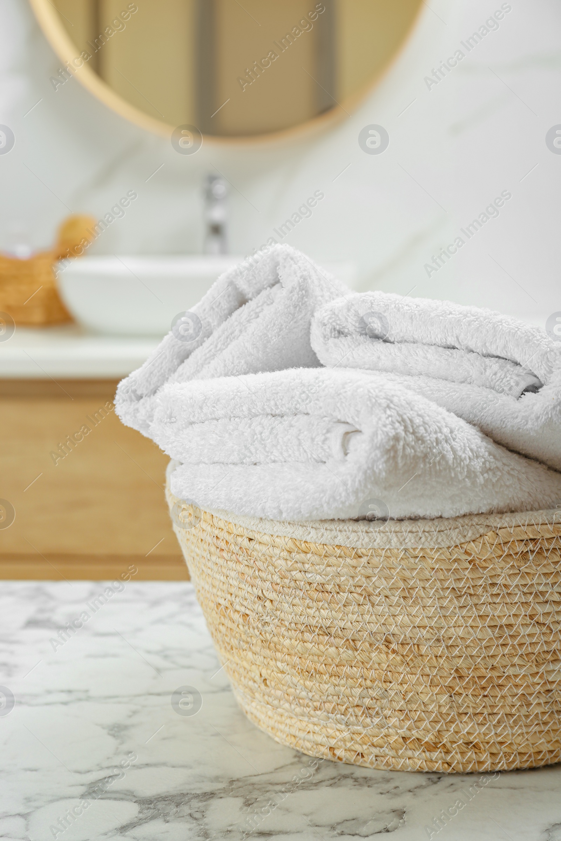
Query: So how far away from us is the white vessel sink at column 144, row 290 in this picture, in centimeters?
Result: 158.6 centimeters.
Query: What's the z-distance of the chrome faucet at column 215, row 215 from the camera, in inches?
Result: 70.2 inches.
